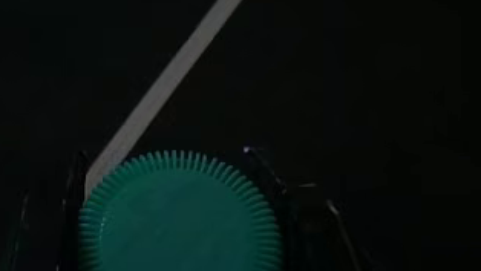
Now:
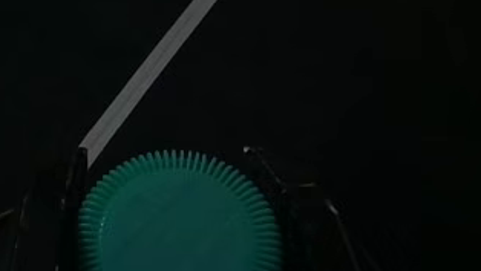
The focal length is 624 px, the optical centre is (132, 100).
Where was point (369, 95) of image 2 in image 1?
[375, 123]
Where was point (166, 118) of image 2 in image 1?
[172, 148]
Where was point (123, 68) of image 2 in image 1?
[128, 97]
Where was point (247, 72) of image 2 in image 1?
[252, 101]
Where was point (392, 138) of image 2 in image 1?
[399, 166]
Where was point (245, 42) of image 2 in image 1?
[250, 70]
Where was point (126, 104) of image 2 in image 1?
[132, 134]
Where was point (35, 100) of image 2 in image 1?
[42, 131]
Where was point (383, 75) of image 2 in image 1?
[388, 102]
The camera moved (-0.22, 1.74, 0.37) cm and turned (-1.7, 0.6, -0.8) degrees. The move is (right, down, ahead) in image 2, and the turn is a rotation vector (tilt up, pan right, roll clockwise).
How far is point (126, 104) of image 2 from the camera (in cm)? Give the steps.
Same point in image 1: (132, 134)
Lens distortion: small
With the camera's turn undone = (132, 134) rotated by (1.7, -0.6, 0.8) degrees = (125, 115)
Parallax in y = 115 - 104 = 11 px
Pixels from centre = 115 - 100 = 15 px
Depth = (focal length × move down - pixels from centre × move ahead) / parallax = (624 × 1.74 - 15 × 0.37) / 11 = (1085.76 - 5.55) / 11 = 1080.21 / 11 = 98.2 cm
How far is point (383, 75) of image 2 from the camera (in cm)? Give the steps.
Same point in image 1: (388, 102)
Lens distortion: small
With the camera's turn undone = (388, 102) rotated by (1.7, -0.6, 0.8) degrees = (381, 87)
Parallax in y = 87 - 75 = 12 px
Pixels from centre = 87 - 100 = -13 px
Depth = (focal length × move down - pixels from centre × move ahead) / parallax = (624 × 1.74 - (-13) × 0.37) / 12 = (1085.76 - (-4.81)) / 12 = 1090.57 / 12 = 90.9 cm
